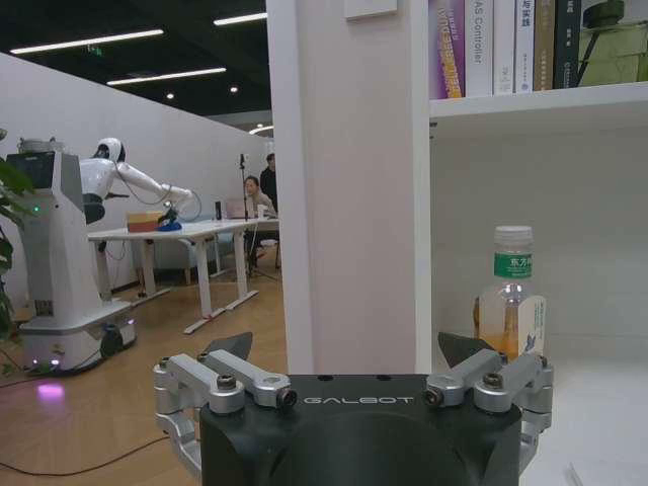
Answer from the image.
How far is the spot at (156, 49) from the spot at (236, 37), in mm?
1355
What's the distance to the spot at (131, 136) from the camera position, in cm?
473.6
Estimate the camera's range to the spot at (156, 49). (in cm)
662.6
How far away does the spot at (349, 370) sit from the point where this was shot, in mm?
766
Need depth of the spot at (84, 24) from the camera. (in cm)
623.0
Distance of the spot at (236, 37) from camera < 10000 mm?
Yes.
